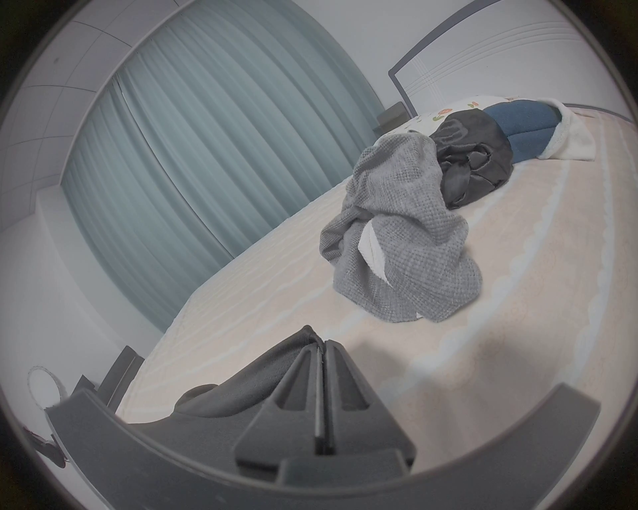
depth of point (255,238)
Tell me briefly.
Point (255,238) sits 138 cm from the camera.
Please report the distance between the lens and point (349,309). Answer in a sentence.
Seen from the camera, point (349,309) lies at a depth of 17 cm.
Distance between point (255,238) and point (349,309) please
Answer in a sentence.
Measured in 3D, the distance from point (255,238) to point (349,309) is 134 cm.
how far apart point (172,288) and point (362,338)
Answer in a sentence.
In the real scene, point (172,288) and point (362,338) are separated by 198 cm, point to point.
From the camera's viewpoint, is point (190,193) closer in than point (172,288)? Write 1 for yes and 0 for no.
1
